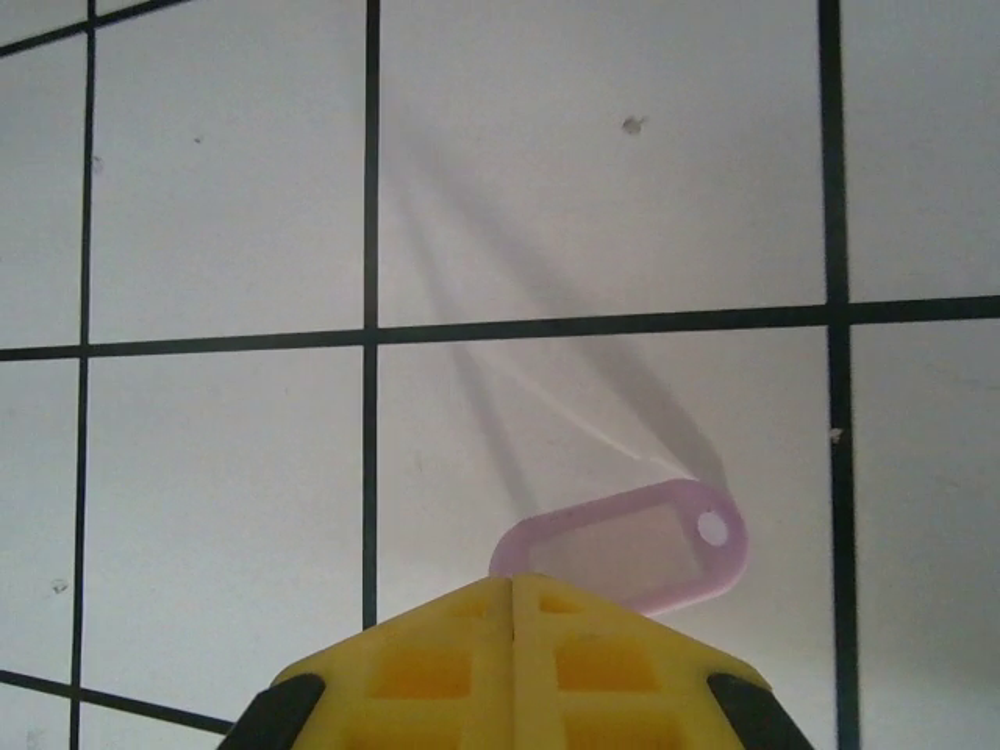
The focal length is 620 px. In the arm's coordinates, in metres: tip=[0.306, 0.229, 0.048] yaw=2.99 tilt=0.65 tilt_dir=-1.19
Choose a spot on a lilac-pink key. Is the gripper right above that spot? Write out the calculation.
Lilac-pink key: at (625, 550)
Spot straight below the gripper: (578, 560)
Offset right in the picture ~ 0.011 m
Offset up in the picture ~ 0.003 m
Picture right, in the arm's axes = (cos(yaw), sin(yaw)) = (cos(2.99), sin(2.99)) = (-0.989, 0.151)
Picture up, in the arm's axes = (-sin(yaw), cos(yaw)) = (-0.151, -0.989)
Move = offset right * picture right + offset up * picture up = 0.011 * (-0.989, 0.151) + 0.003 * (-0.151, -0.989) = (-0.011, -0.001) m
Target = tip + move = (0.306, 0.229) + (-0.011, -0.001) = (0.295, 0.228) m
Distance to move = sqrt((-0.011)**2 + (-0.001)**2) = 0.011 m
Lined up (within 0.02 m)? 0.011 < 0.02, so yes
